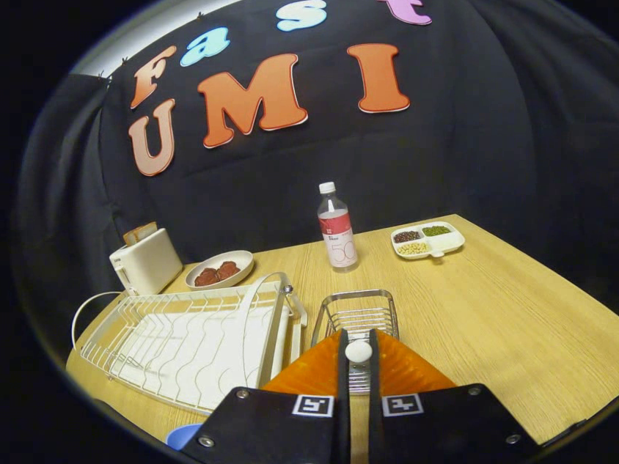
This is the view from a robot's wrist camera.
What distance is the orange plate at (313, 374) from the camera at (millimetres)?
Approx. 90 millimetres
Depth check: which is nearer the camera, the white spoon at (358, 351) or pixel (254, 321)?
The white spoon at (358, 351)
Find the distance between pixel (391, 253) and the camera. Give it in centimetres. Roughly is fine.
Approx. 46 centimetres
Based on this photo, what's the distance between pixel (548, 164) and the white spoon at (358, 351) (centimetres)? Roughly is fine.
Approx. 92 centimetres
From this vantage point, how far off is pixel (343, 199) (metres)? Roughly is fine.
Approx. 0.67 metres
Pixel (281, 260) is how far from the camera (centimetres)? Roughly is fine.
Approx. 57 centimetres
